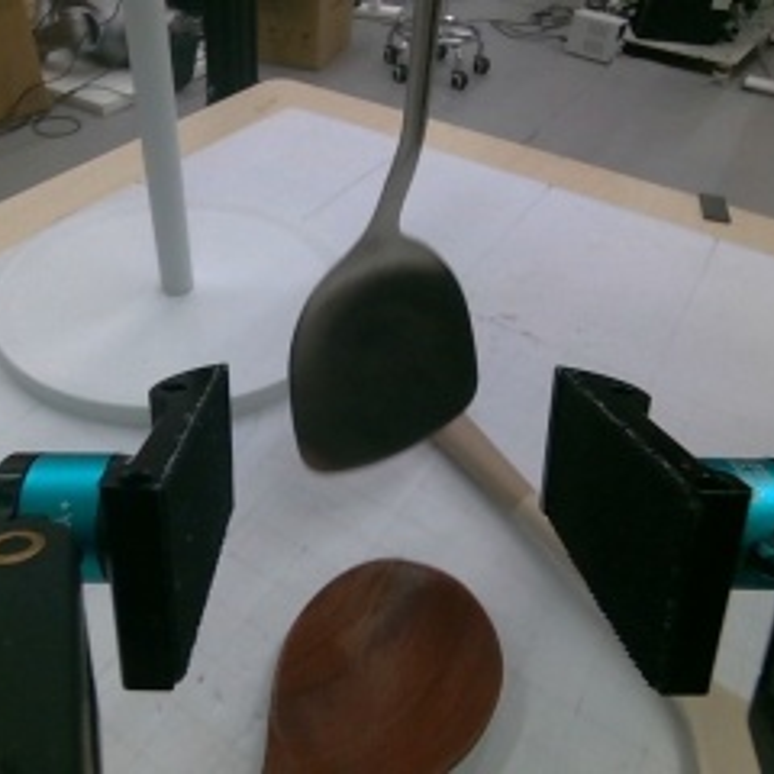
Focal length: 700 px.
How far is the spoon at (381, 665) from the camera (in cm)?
24.8
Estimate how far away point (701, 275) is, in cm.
47.3
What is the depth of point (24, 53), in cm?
198.9
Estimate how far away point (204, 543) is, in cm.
9.2
